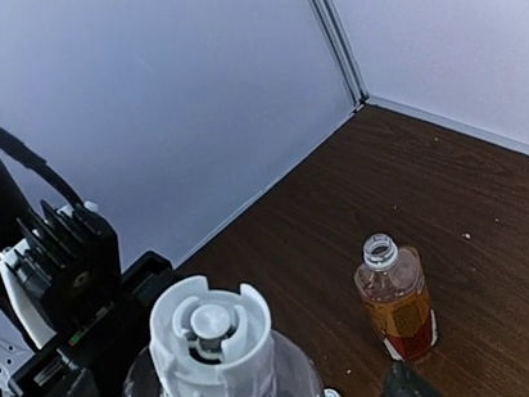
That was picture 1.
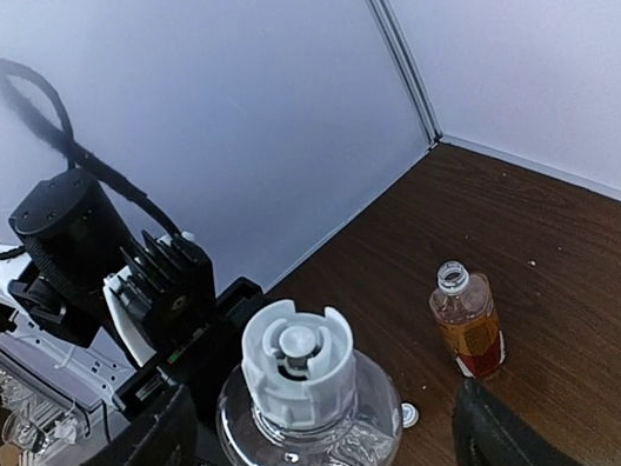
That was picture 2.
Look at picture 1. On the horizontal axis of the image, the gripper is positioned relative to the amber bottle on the left.
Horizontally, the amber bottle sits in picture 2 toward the right.
